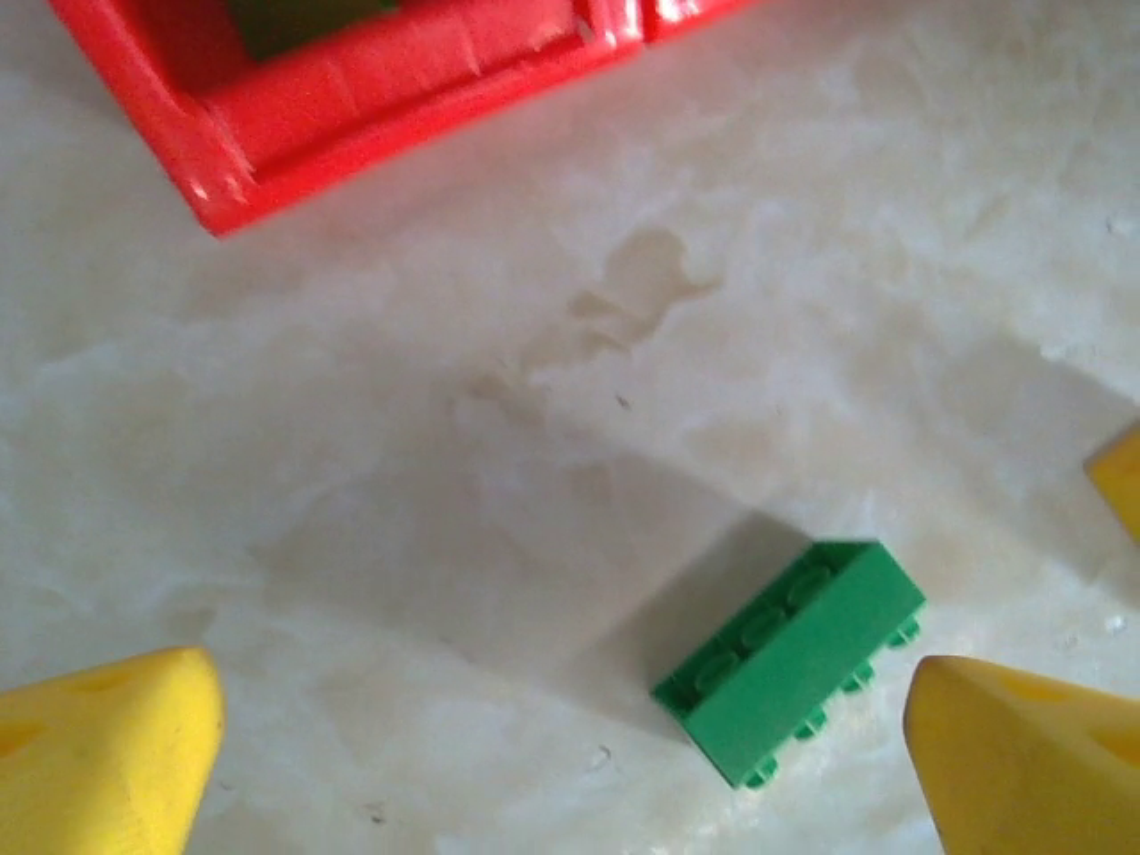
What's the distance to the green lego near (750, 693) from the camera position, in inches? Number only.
6.1
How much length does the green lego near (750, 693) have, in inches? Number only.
2.5
